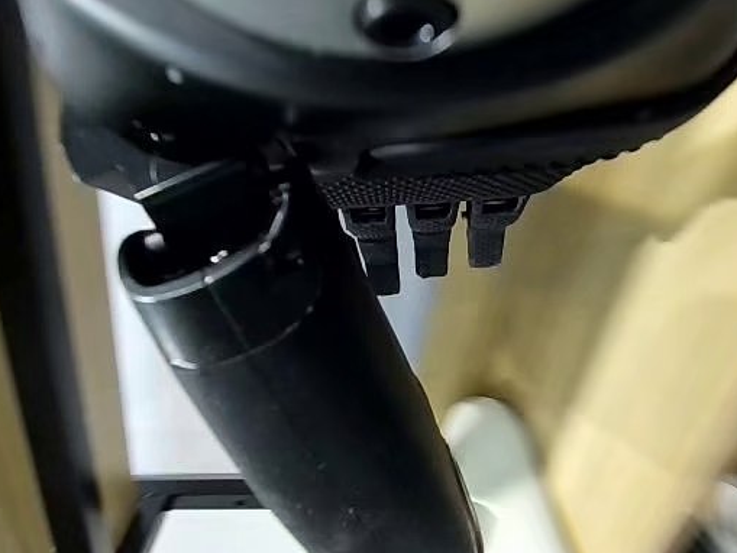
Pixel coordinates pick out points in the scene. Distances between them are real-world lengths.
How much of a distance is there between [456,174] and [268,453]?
5.2 cm

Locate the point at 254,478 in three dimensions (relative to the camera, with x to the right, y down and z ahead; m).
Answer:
(-0.019, 0.033, 0.071)

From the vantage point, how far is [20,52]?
210 mm

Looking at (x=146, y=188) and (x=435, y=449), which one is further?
(x=435, y=449)

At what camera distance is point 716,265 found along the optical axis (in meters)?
0.180

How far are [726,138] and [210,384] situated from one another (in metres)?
0.217

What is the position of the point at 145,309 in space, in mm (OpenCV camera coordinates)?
(-29, 4, 57)

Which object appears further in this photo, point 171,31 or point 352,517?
point 352,517

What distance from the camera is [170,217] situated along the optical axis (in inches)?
2.26

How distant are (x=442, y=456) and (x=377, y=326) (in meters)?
0.033

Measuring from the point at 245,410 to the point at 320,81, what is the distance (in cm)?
4.4

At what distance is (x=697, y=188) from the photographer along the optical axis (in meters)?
0.190

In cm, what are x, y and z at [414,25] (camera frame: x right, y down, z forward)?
(0.5, -2.4, 4.5)

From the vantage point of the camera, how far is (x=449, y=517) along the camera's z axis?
8.3cm

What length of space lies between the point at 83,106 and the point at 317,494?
63 mm

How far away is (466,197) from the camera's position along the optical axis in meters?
0.081

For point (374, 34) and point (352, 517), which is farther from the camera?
point (352, 517)

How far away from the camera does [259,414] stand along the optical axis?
0.207 feet

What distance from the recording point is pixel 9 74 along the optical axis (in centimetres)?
21.0

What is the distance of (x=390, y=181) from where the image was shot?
7.0cm
